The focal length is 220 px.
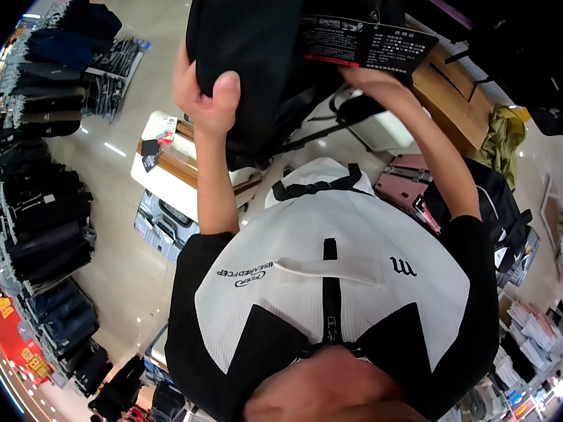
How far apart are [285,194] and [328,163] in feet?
0.810

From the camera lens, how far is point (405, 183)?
0.952 m

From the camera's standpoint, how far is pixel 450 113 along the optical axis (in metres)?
0.735

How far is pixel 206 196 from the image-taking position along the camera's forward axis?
30.5 cm

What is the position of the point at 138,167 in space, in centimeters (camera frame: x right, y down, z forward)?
(-62.8, -19.1, 78.5)

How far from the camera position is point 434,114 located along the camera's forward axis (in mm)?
791

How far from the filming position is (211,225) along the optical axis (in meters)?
0.346

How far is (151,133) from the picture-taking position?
72.2 cm

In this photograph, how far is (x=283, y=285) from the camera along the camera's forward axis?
0.212 metres

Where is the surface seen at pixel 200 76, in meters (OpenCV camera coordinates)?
(-0.064, -0.105, 0.137)

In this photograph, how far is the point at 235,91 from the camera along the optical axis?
0.145m

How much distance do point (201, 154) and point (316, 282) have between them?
0.201 metres

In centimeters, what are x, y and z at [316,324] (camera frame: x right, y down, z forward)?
(2.9, 9.7, 16.5)

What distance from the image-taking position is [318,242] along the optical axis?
269 mm
